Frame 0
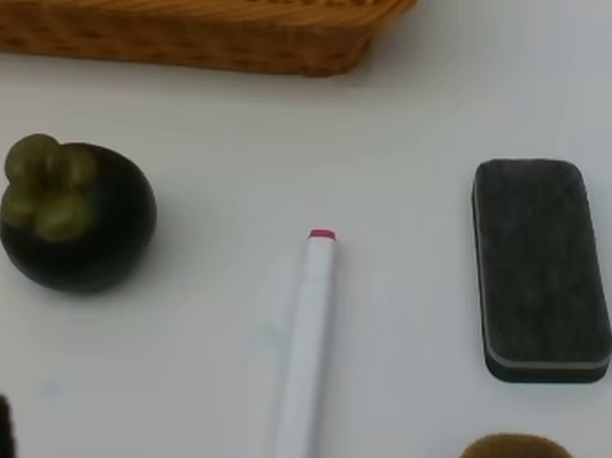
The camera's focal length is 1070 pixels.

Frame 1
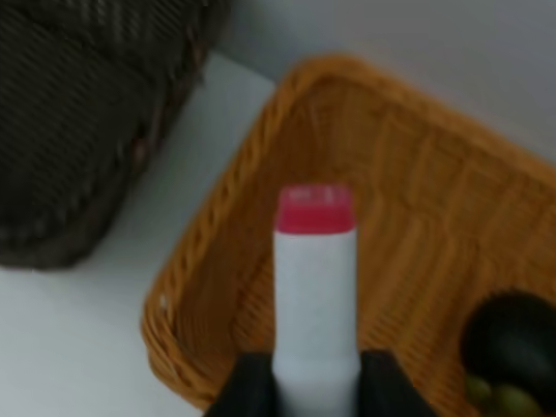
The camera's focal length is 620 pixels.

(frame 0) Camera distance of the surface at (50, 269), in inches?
Around 17.0in.
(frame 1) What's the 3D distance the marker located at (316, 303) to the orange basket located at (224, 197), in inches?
Around 8.6in.
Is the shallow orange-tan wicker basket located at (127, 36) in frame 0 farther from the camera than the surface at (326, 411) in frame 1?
Yes.
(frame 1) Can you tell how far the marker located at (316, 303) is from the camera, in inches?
Around 4.0in.
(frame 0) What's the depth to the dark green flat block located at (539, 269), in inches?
Around 17.5in.
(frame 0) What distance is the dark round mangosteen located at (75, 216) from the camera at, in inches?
Around 16.6in.
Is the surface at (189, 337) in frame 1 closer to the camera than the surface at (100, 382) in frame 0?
Yes.
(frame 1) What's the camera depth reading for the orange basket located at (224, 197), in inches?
Around 12.4in.
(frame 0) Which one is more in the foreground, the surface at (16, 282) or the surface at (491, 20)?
The surface at (16, 282).
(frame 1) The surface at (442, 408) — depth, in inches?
Around 13.9in.
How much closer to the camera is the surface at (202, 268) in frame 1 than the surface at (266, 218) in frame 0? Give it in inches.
7.0in.
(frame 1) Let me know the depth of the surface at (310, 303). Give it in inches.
Around 4.0in.
